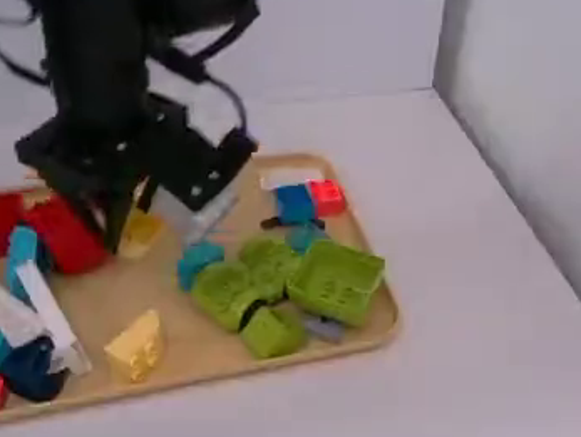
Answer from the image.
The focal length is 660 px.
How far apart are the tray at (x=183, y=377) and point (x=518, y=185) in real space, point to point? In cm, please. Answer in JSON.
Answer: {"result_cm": 42.1}
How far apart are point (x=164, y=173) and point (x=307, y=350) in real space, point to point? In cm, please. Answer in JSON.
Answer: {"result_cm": 18.2}
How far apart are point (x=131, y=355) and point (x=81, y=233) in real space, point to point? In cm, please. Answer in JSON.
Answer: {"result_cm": 14.9}
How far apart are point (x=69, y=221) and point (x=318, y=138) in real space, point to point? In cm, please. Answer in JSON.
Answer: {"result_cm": 29.6}
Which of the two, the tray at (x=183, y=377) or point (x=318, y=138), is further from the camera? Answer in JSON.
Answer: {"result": "point (x=318, y=138)"}
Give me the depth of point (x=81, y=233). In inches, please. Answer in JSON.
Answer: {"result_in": 22.8}
